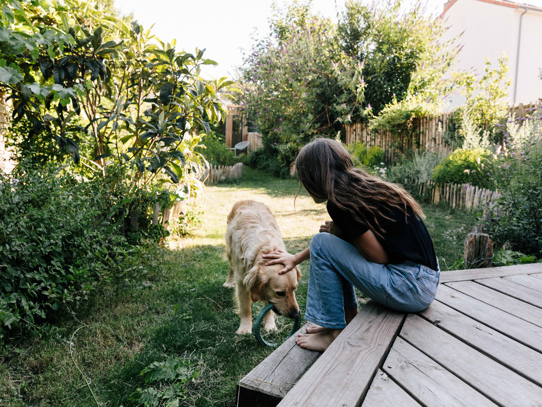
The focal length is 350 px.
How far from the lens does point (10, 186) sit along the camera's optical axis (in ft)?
8.15

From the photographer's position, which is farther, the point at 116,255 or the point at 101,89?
the point at 101,89

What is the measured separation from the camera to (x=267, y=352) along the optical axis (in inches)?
99.3

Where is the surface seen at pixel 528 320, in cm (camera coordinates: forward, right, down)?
(189, 137, 63)

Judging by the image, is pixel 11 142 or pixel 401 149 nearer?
pixel 11 142

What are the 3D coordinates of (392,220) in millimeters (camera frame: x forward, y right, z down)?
(1855, 638, 91)

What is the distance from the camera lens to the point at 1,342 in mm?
2156

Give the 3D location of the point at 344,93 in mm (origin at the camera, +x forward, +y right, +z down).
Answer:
(12141, 2536, -3789)

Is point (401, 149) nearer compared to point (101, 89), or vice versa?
point (101, 89)

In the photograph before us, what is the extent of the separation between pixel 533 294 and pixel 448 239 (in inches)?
111

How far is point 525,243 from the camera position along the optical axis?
3.67 metres

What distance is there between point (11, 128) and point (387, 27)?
36.1 feet

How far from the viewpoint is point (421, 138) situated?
9.73 metres

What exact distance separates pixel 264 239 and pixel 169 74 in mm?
2530

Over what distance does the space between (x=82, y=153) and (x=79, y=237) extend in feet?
6.70

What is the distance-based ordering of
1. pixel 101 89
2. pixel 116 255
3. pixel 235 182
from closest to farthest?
1. pixel 116 255
2. pixel 101 89
3. pixel 235 182

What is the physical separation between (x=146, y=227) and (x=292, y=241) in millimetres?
2126

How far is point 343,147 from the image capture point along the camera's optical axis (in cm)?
204

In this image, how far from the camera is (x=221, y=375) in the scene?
222cm

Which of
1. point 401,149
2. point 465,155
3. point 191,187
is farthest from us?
point 401,149

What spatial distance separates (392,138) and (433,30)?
13.4 ft

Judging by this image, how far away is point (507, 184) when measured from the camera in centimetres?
438

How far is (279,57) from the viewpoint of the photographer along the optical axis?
14058 mm
